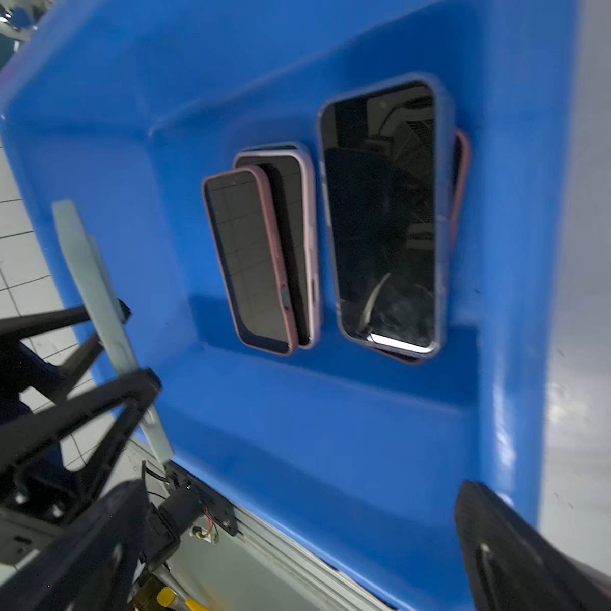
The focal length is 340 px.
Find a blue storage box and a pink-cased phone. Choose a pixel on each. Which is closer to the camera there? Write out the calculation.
Blue storage box: pixel (342, 440), depth ≈ 26.1 cm
Pink-cased phone: pixel (268, 346), depth ≈ 31.5 cm
Compare the depths: 26.1 < 31.5
Answer: blue storage box
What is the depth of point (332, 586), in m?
0.453
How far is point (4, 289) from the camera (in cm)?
62.6
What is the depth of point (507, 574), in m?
0.079
